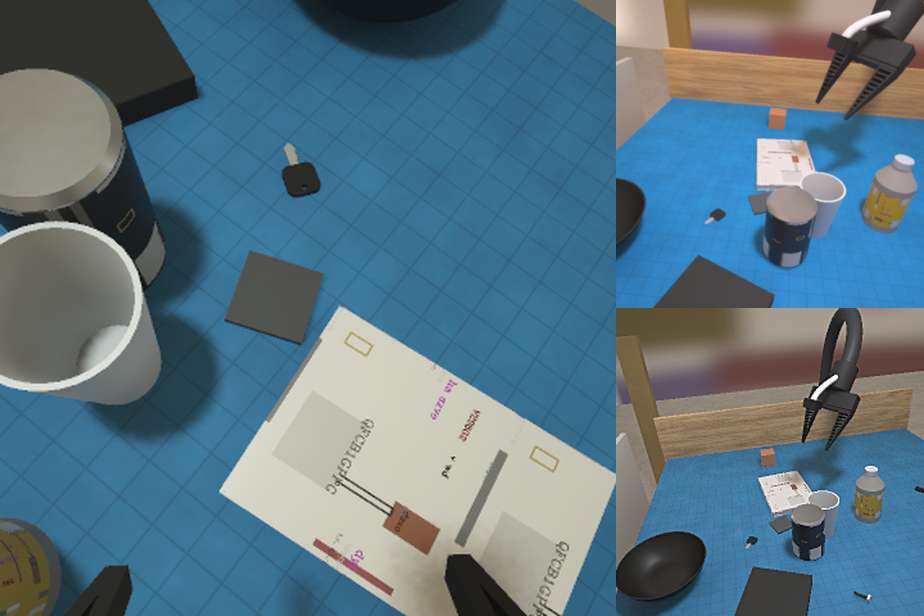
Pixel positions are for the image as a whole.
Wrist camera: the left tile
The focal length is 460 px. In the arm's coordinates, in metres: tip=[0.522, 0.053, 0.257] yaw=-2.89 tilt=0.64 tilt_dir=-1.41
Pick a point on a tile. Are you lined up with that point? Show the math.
Tile: pixel (274, 298)
Where the gripper would land, going straight down: (269, 519)
Offset right in the image ≈ 0.006 m
Offset up in the image ≈ 0.138 m
Image right, in the arm's axes = (cos(yaw), sin(yaw)) = (cos(-2.89), sin(-2.89)) = (-0.969, -0.249)
Image up, in the arm's axes = (-sin(yaw), cos(yaw)) = (0.249, -0.969)
Move = offset right × image right + offset up × image up = 0.006 × (-0.969, -0.249) + 0.138 × (0.249, -0.969) = (0.029, -0.135) m
New position = tip + move = (0.522, 0.053) + (0.029, -0.135) = (0.551, -0.082) m
Distance to move = √(0.029² + (-0.135)²) = 0.138 m
Lined up (within 0.02 m)? 0.138 ≥ 0.02, so no
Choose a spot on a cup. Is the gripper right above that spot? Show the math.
Cup: pixel (57, 316)
Where the gripper would land, going straight down: (269, 519)
Offset right in the image ≈ -0.115 m
Offset up in the image ≈ 0.112 m
Image right, in the arm's axes = (cos(yaw), sin(yaw)) = (cos(-2.89), sin(-2.89)) = (-0.969, -0.249)
Image up, in the arm's axes = (-sin(yaw), cos(yaw)) = (0.249, -0.969)
Move = offset right × image right + offset up × image up = -0.115 × (-0.969, -0.249) + 0.112 × (0.249, -0.969) = (0.139, -0.080) m
New position = tip + move = (0.522, 0.053) + (0.139, -0.080) = (0.661, -0.027) m
Distance to move = √(0.139² + (-0.080)²) = 0.160 m
Lined up (within 0.02 m)? 0.160 ≥ 0.02, so no
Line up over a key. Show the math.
Key: pixel (299, 176)
Where the gripper would land, going straight down: (269, 519)
Offset right in the image ≈ 0.027 m
Offset up in the image ≈ 0.232 m
Image right, in the arm's axes = (cos(yaw), sin(yaw)) = (cos(-2.89), sin(-2.89)) = (-0.969, -0.249)
Image up, in the arm's axes = (-sin(yaw), cos(yaw)) = (0.249, -0.969)
Move = offset right × image right + offset up × image up = 0.027 × (-0.969, -0.249) + 0.232 × (0.249, -0.969) = (0.032, -0.232) m
New position = tip + move = (0.522, 0.053) + (0.032, -0.232) = (0.554, -0.179) m
Distance to move = √(0.032² + (-0.232)²) = 0.234 m
Already lined up (within 0.02 m)? 0.234 ≥ 0.02, so no
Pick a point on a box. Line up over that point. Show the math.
Box: pixel (62, 12)
Where the gripper would land, going straight down: (269, 519)
Offset right in the image ≈ -0.141 m
Offset up in the image ≈ 0.349 m
Image right, in the arm's axes = (cos(yaw), sin(yaw)) = (cos(-2.89), sin(-2.89)) = (-0.969, -0.249)
Image up, in the arm's axes = (-sin(yaw), cos(yaw)) = (0.249, -0.969)
Move = offset right × image right + offset up × image up = -0.141 × (-0.969, -0.249) + 0.349 × (0.249, -0.969) = (0.224, -0.303) m
New position = tip + move = (0.522, 0.053) + (0.224, -0.303) = (0.746, -0.250) m
Distance to move = √(0.224² + (-0.303)²) = 0.377 m
Already lined up (within 0.02 m)? 0.377 ≥ 0.02, so no
